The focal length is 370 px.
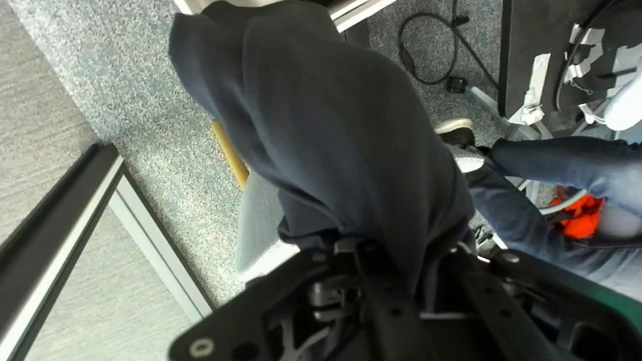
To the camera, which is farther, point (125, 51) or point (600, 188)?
point (125, 51)

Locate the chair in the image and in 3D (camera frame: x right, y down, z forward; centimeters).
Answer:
[261,216], at (-9.4, 5.2, 56.3)

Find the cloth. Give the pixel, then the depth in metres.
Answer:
(326, 126), 0.121 metres

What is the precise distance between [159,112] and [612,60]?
106.6 centimetres

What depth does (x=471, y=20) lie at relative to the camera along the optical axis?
1.245m

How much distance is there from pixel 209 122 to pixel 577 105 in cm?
96.5

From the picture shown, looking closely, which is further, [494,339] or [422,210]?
[422,210]

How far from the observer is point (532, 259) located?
120 millimetres

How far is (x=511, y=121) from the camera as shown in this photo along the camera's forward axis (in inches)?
18.19

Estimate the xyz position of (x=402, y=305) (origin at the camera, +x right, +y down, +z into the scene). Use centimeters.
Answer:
(2.0, 3.0, 9.1)

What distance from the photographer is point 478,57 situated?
130.9 centimetres

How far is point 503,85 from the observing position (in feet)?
1.456

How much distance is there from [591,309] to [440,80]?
1.321 metres

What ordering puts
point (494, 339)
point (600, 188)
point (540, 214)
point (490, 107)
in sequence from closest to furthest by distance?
1. point (494, 339)
2. point (600, 188)
3. point (540, 214)
4. point (490, 107)

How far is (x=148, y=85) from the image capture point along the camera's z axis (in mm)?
1065

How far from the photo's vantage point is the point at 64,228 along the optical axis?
701mm

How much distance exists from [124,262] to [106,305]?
0.631 feet

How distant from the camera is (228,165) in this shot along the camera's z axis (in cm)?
122.7

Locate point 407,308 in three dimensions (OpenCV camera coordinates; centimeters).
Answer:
(2.1, 3.1, 9.0)
